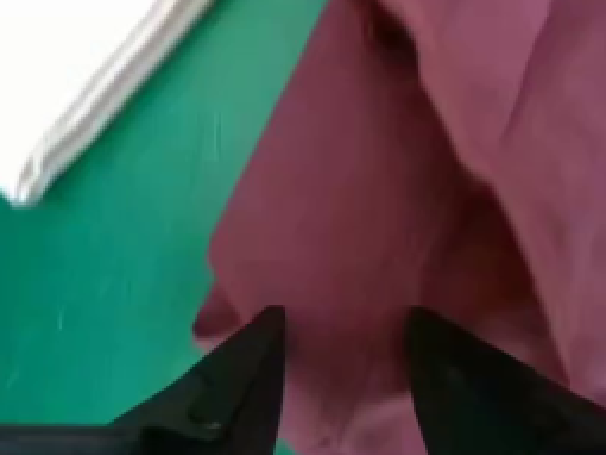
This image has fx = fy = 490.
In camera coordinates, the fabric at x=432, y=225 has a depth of 11.4 centimeters.
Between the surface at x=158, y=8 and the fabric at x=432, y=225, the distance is 8.4 centimeters.
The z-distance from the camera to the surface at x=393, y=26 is 11.6 centimeters.
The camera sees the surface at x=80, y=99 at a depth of 12.3 centimeters.
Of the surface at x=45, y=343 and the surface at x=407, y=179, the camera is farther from the surface at x=45, y=343.
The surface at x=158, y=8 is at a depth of 11.9 centimeters.
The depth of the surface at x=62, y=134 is 12.3 centimeters.
